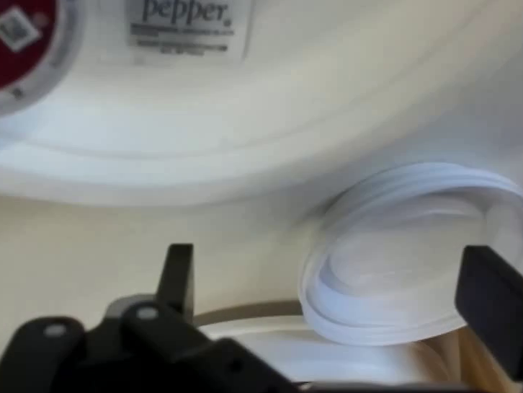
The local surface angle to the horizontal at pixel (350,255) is 1 degree.
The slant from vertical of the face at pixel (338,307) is 35 degrees.
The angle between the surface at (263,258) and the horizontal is 0 degrees.
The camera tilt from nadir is 45 degrees.
